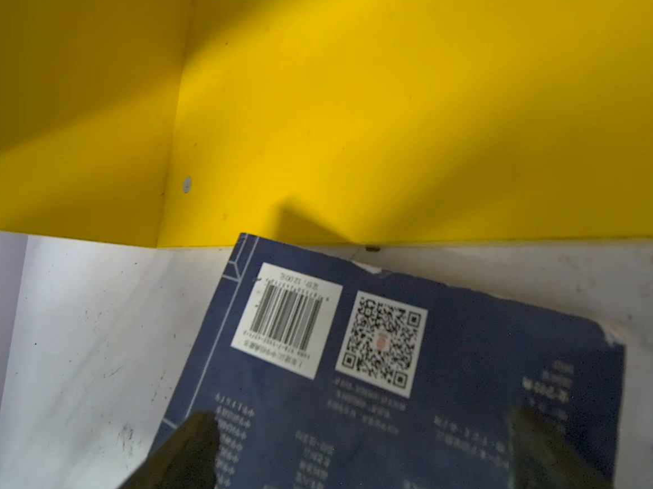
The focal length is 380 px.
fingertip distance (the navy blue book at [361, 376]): 0.7 inches
